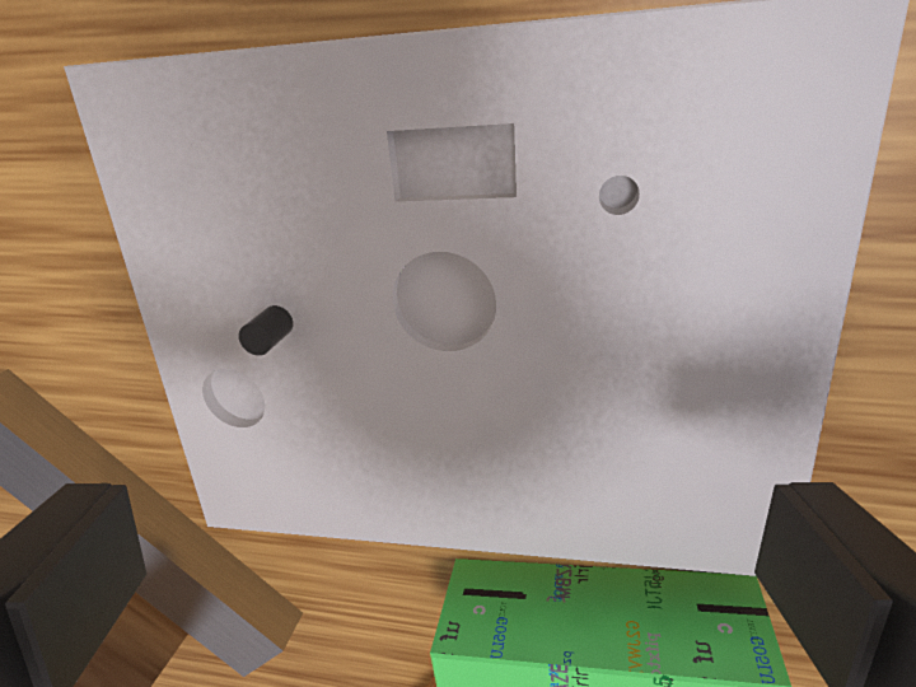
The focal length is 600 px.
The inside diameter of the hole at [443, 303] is 26 mm.
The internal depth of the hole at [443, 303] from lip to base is 4 mm.
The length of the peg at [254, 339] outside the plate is 12 mm.
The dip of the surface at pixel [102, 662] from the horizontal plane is 90 degrees.
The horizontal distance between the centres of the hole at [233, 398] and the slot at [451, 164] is 92 mm.
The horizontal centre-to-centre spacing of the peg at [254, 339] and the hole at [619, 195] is 90 mm.
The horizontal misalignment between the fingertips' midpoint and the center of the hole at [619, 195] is 49 mm.
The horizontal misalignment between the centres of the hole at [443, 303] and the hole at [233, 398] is 70 mm.
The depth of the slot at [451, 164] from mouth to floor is 5 mm.
